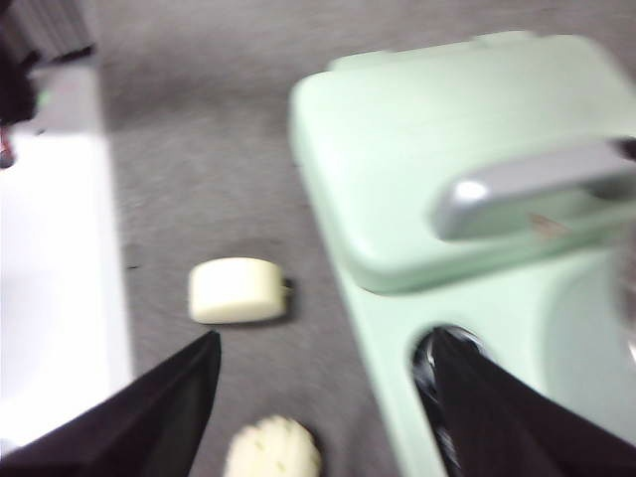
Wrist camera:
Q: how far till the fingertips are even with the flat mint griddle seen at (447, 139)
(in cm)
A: approximately 19.6 cm
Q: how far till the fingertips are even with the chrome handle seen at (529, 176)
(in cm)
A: approximately 13.0 cm
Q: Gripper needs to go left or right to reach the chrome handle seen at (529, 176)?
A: right
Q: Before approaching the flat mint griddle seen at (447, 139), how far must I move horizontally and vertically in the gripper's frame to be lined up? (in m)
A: 0.080 m to the right, 0.025 m up
